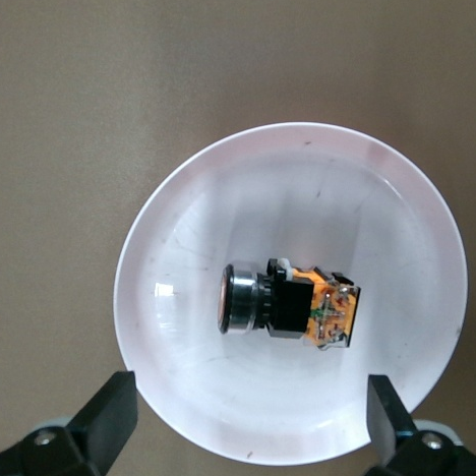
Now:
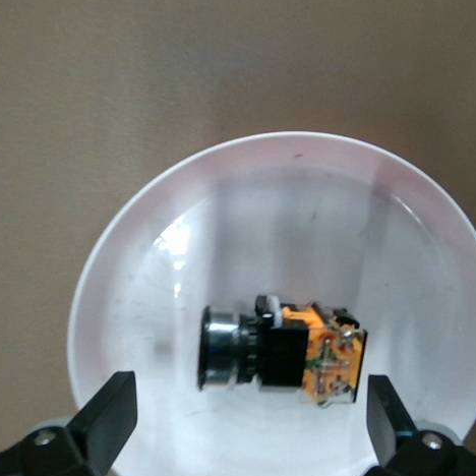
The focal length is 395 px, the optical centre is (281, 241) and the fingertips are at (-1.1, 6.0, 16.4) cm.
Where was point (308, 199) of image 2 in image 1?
[314, 180]
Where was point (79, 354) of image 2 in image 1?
[121, 305]
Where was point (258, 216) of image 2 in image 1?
[272, 192]
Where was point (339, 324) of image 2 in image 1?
[337, 282]
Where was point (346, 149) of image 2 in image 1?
[348, 138]
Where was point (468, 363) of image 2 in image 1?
[440, 322]
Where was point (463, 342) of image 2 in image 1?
[437, 304]
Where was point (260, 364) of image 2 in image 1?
[273, 313]
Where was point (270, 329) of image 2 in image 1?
[283, 282]
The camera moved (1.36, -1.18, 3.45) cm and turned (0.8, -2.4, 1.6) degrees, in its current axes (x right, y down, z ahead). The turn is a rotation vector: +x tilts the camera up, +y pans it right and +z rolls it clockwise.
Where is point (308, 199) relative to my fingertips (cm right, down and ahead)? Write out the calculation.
Match in image 1: (314, 180)
Lens distortion: small
Corrected for the turn = (314, 180) rotated by (-0.8, 2.4, -1.6) degrees = (329, 184)
Shift in x = 329 - 308 = 21 px
Pixels from centre = 329 - 281 = 48 px
Depth = (focal length * move right - pixels from centre * move ahead) / shift = (395 * 1.36 - 48 * 3.45) / 21 = (537.2 - 165.6) / 21 = 371.6 / 21 = 17.7 cm
Right of the camera = (x - centre x) * depth / focal length = (308 - 281) * 17.7 / 395 = 1.2 cm
Down from the camera = (y - centre y) * depth / focal length = (199 - 241) * 17.7 / 395 = -1.9 cm
From the fingertips = (right, down, depth) - fingertips = (1.2, -1.9, 17.7) - (-1.1, 6.0, 16.4) = (2.3, -7.9, 1.3) cm
Between the fingers? no
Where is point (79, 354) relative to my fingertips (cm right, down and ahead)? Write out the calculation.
Match in image 1: (121, 305)
Lens distortion: small
Corrected for the turn = (121, 305) rotated by (-0.8, 2.4, -1.6) degrees = (141, 314)
Shift in x = 141 - 79 = 62 px
Pixels from centre = 141 - 281 = -140 px
Depth = (focal length * move right - pixels from centre * move ahead) / shift = (395 * 1.36 - (-140) * 3.45) / 62 = (537.2 - (-483)) / 62 = 1020.2 / 62 = 16.5 cm
Right of the camera = (x - centre x) * depth / focal length = (79 - 281) * 16.5 / 395 = -8.4 cm
Down from the camera = (y - centre y) * depth / focal length = (354 - 241) * 16.5 / 395 = 4.7 cm
From the fingertips = (right, down, depth) - fingertips = (-8.4, 4.7, 16.5) - (-1.1, 6.0, 16.4) = (-7.3, -1.3, 0.1) cm
Between the fingers? no
